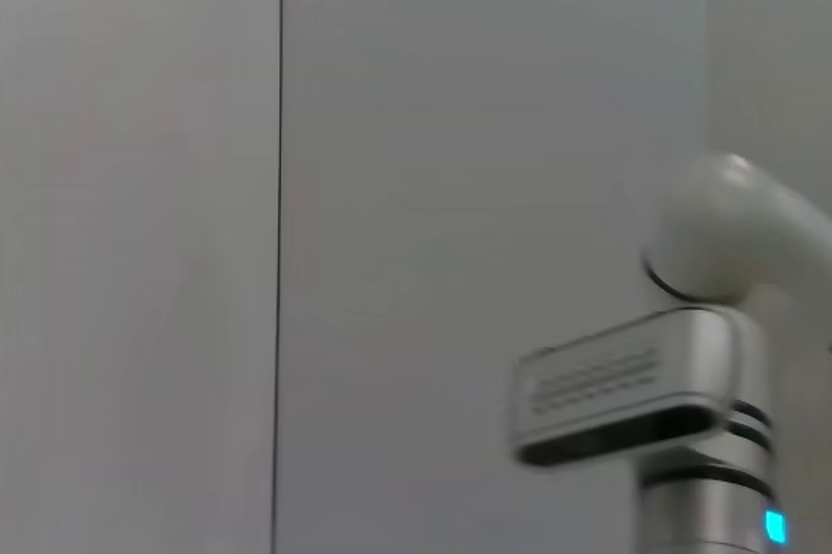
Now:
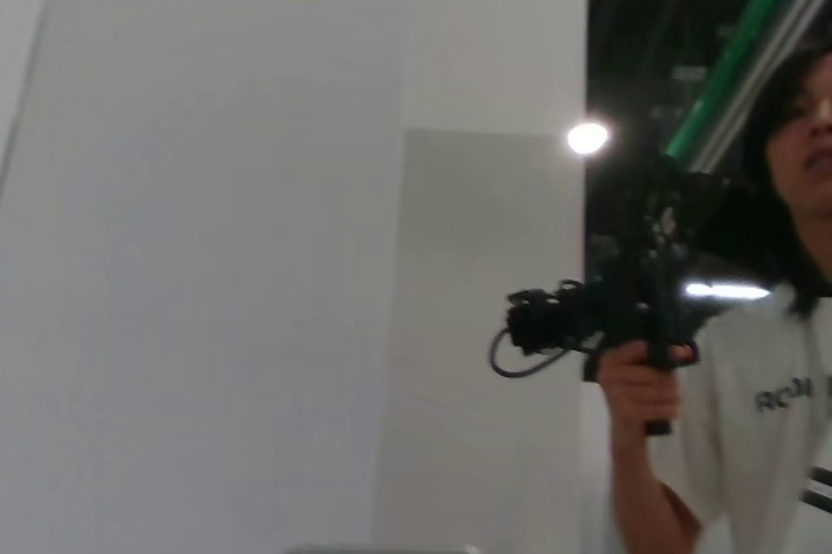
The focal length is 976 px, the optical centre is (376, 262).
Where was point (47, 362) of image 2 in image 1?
[362, 121]
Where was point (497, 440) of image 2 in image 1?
[815, 123]
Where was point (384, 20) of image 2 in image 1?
out of view
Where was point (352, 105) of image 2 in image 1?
out of view
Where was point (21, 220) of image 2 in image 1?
out of view
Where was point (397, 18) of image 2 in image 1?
out of view
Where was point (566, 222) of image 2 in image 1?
out of view
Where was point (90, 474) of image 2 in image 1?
[420, 223]
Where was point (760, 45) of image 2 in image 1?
out of view
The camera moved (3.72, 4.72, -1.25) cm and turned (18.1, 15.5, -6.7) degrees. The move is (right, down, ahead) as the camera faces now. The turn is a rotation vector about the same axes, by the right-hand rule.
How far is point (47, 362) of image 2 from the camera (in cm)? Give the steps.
Same point in image 1: (362, 121)
Lens distortion: small
Corrected for the turn = (362, 121) rotated by (-18.1, -15.5, 6.7) degrees = (87, 417)
Parallax in y = 417 − 362 = 55 px
Pixels from centre = 417 − 262 = 155 px
Depth = (focal length × move down − pixels from centre × move ahead) ÷ parallax = (976 × 4.72 − 155 × (-1.25)) ÷ 55 = (4606.72 − (-193.75)) ÷ 55 = 4800.47 ÷ 55 = 87.3 cm
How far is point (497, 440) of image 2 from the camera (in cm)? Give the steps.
Same point in image 1: (815, 123)
Lens distortion: small
Corrected for the turn = (815, 123) rotated by (-18.1, -15.5, 6.7) degrees = (522, 468)
Parallax in y = 468 − 440 = 28 px
Pixels from centre = 468 − 262 = 206 px
Depth = (focal length × move down − pixels from centre × move ahead) ÷ parallax = (976 × 4.72 − 206 × (-1.25)) ÷ 28 = (4606.72 − (-257.5)) ÷ 28 = 4864.22 ÷ 28 = 173.7 cm
